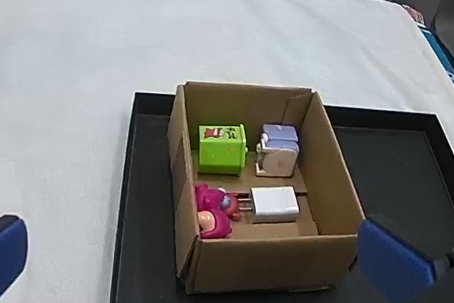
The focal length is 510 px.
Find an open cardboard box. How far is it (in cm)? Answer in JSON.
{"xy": [268, 261], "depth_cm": 40.1}
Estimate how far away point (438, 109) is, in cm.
68.7
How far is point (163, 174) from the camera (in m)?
0.553
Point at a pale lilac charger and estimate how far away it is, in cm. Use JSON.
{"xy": [275, 205], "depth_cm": 50.7}
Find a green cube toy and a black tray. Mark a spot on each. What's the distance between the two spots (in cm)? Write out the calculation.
Green cube toy: pixel (220, 148), depth ≈ 52.0 cm
Black tray: pixel (397, 148), depth ≈ 62.4 cm
Offset across the image ≈ 23.8 cm
Depth offset = 62.4 - 52.0 = 10.4 cm
Total distance = √(offset across the image² + depth offset²) = √(23.8² + 10.4²) = 26.0 cm
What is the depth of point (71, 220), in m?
0.493
